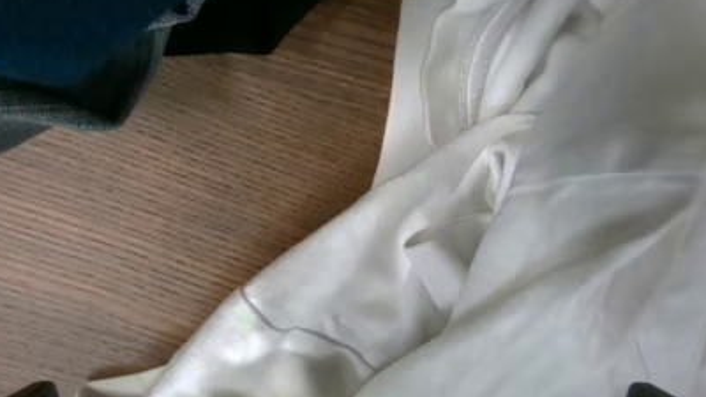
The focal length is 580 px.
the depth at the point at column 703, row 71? The camera is 5.6 inches from the point at column 703, row 71.
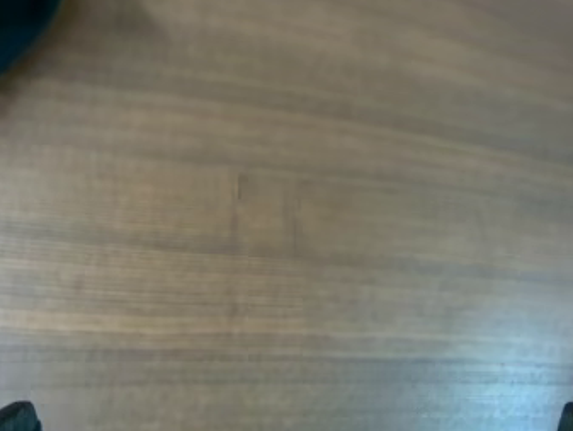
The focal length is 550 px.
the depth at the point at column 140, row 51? The camera is 12.8 inches from the point at column 140, row 51.
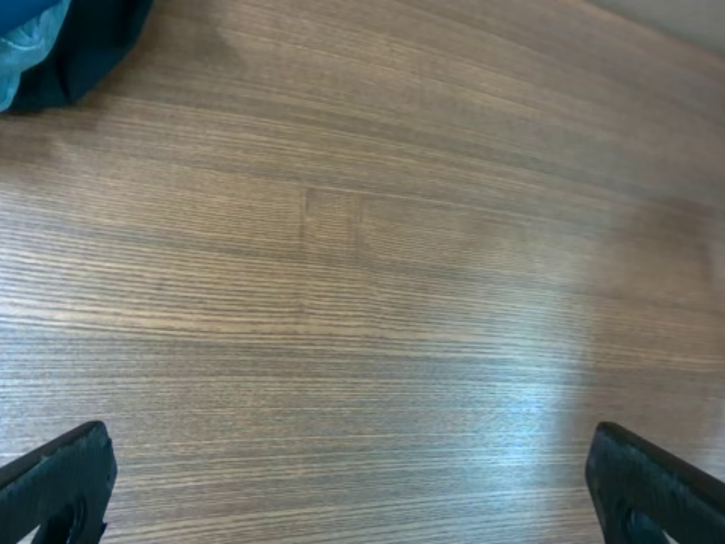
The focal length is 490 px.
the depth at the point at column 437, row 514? The camera is 10.6 inches from the point at column 437, row 514.
